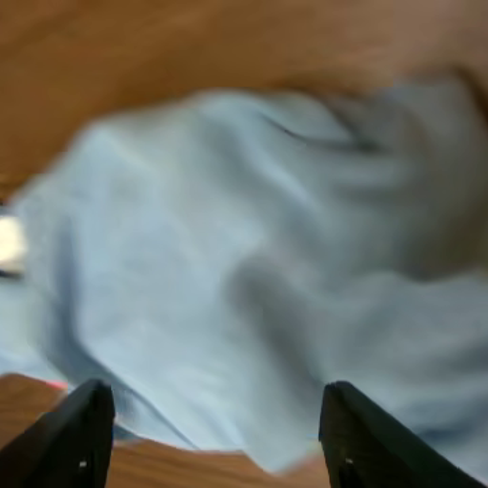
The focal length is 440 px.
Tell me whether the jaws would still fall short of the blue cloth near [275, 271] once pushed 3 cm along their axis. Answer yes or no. Yes
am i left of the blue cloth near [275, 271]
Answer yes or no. Yes
